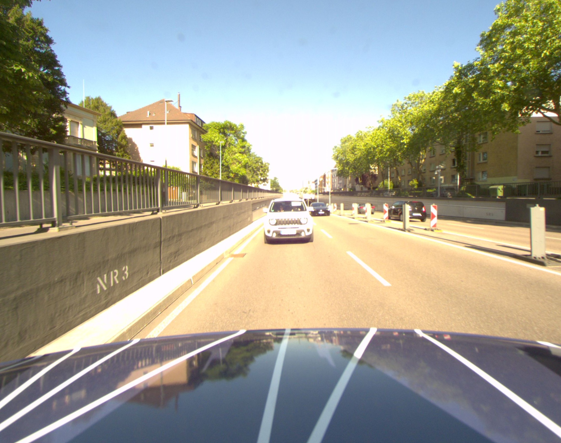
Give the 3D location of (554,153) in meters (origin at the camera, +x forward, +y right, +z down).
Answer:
(29.04, 33.34, -8.25)

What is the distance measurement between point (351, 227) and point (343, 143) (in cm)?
5878

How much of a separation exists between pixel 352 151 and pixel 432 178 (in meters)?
23.2

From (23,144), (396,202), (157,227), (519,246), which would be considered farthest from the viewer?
(396,202)

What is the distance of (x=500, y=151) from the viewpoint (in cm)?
3173

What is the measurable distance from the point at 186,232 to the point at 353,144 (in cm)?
6538

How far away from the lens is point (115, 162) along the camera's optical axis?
1399 inches

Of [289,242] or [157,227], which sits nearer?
[157,227]

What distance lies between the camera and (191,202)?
7.21 m

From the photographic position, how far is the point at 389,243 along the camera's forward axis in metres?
9.04

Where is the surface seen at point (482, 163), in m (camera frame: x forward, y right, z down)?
(35.00, 29.29, -8.46)

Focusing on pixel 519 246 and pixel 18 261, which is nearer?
pixel 18 261

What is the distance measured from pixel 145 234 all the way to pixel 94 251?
113 cm

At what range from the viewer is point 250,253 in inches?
329

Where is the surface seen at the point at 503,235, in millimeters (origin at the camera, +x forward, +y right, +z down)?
(10757, 9721, 592)

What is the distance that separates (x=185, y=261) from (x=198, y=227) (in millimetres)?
1120

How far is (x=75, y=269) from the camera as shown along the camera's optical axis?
299 centimetres

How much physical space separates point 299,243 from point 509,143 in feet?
120

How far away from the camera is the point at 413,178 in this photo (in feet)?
181

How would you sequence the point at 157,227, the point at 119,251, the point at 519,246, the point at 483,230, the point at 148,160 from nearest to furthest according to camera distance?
the point at 119,251, the point at 157,227, the point at 519,246, the point at 483,230, the point at 148,160

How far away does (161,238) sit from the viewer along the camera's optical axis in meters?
4.89

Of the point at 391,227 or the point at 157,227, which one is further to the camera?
the point at 391,227

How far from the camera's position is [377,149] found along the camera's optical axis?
39823 mm
